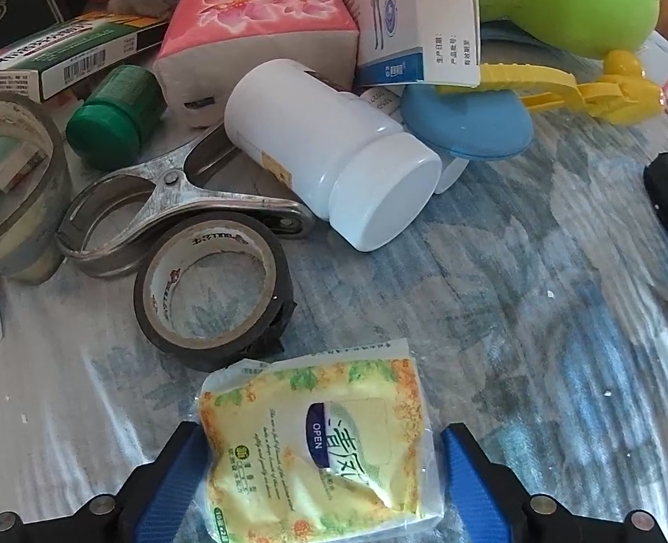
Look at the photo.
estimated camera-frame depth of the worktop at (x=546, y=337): 127 mm
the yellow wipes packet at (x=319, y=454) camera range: 93 mm
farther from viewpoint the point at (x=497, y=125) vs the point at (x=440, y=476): the point at (x=497, y=125)
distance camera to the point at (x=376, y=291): 134 mm
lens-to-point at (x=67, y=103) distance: 155 mm
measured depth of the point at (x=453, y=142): 119 mm
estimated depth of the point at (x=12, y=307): 130 mm
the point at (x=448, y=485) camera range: 98 mm
